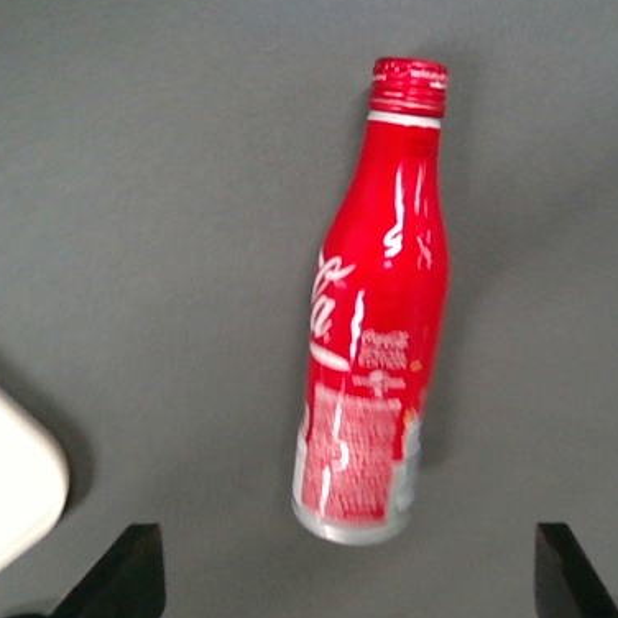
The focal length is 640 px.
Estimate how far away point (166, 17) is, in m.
0.233
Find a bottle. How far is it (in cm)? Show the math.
Position in the image: (380, 288)
Opposite edges: (338, 541), (417, 59)
Span in the image = √((417 - 338)² + (541 - 59)²) = 488 px
Real span ≈ 17.2 cm
Distance from the camera = focal length · real span / span in the image = 640 · 17.2 / 488 = 22.6 cm
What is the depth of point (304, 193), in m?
0.255
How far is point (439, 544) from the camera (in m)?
0.307
